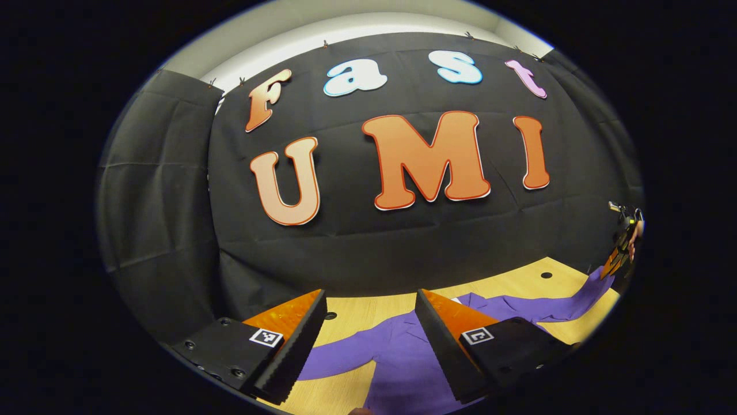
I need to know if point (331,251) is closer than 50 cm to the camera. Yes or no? no
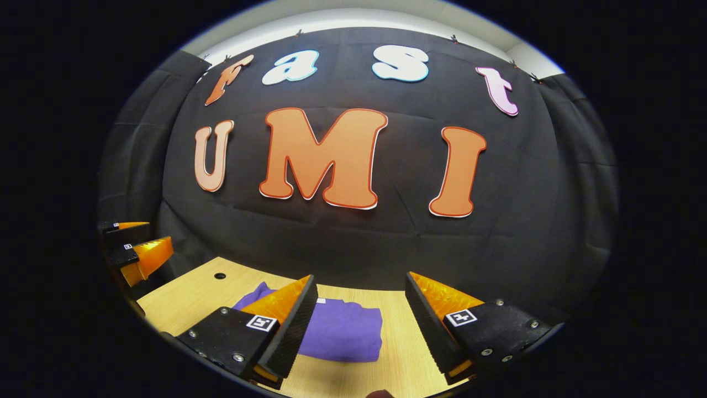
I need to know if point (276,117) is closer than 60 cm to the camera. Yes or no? yes
